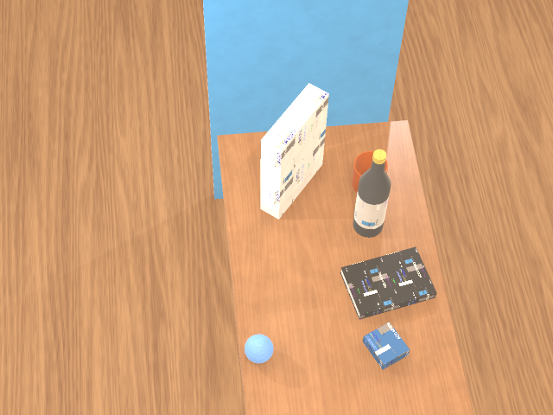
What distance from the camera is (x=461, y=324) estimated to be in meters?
3.235

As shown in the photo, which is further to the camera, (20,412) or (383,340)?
(20,412)

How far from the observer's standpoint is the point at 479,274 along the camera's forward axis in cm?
333.0

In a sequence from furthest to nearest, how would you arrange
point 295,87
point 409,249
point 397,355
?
1. point 295,87
2. point 409,249
3. point 397,355

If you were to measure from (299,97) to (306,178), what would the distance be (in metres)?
0.267

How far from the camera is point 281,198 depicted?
2619 millimetres

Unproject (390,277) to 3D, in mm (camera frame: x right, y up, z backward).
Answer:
(273, -167, -2577)

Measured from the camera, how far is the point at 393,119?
3.651m

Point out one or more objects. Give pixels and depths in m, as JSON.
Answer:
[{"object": "book", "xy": [388, 283], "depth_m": 2.568}, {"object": "ball", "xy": [258, 348], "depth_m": 2.428}]

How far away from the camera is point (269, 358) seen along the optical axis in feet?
8.035

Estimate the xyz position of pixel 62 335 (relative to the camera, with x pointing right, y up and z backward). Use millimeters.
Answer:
(-637, -380, -3194)

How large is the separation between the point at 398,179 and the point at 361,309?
40.8 cm

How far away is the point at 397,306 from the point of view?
100.33 inches

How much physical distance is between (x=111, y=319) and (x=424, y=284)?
108.7 cm

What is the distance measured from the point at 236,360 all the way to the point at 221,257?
35.6 centimetres

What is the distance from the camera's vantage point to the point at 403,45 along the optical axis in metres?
3.833

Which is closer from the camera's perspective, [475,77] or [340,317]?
[340,317]

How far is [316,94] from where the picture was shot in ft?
8.311
